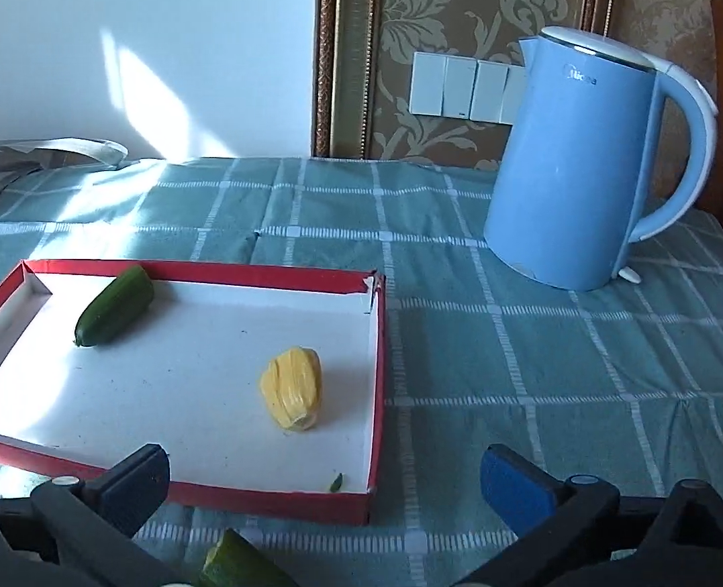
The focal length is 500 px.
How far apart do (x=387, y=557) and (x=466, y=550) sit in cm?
4.5

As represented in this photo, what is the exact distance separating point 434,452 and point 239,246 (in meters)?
0.269

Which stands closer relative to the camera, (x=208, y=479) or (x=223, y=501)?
(x=223, y=501)

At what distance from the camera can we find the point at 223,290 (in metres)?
0.387

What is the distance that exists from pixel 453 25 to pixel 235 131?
1.205 ft

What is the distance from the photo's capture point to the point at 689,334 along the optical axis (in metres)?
0.422

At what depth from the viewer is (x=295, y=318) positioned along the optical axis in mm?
382

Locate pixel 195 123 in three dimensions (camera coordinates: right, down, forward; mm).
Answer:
(-260, -274, 739)

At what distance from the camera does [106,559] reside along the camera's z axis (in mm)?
57

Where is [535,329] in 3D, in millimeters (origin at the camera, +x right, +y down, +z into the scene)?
(147, 28, 407)

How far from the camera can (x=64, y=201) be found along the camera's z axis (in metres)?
0.520

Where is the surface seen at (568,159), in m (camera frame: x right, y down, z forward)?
(0.184, -0.120, 0.409)

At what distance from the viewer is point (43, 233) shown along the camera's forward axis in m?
0.463

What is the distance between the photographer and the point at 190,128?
74.2 cm

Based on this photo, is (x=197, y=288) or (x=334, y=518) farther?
(x=197, y=288)

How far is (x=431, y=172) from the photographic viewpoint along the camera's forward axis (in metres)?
0.626

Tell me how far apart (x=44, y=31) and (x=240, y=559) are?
2.672 feet

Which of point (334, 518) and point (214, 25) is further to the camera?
point (214, 25)

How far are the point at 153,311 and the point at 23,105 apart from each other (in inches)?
24.04

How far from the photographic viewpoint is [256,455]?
28.4 cm

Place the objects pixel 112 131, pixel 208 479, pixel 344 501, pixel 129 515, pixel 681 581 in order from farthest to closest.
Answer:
pixel 112 131 → pixel 208 479 → pixel 344 501 → pixel 129 515 → pixel 681 581

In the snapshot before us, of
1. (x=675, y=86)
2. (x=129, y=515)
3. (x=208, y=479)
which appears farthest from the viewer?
(x=675, y=86)

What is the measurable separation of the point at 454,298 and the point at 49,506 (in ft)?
1.272
